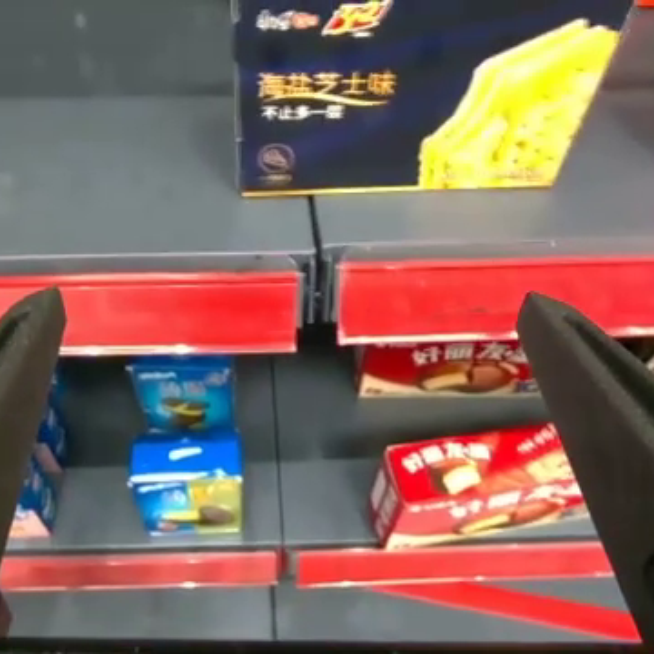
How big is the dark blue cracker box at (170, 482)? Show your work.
Actual size ≈ 9.6 cm
Edge pixels: (129, 484), (240, 481)
Size in pixels = √((240 - 129)² + (484 - 481)²) = 111 px
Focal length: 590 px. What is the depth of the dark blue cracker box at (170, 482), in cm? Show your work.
Distance = focal length · actual size / size in pixels = 590 · 9.6 / 111 = 51.0 cm
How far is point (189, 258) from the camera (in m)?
0.271
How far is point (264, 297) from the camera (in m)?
0.270
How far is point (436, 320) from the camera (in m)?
0.277
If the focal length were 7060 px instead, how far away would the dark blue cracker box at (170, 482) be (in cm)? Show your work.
Distance = focal length · actual size / size in pixels = 7060 · 9.6 / 111 = 610.6 cm
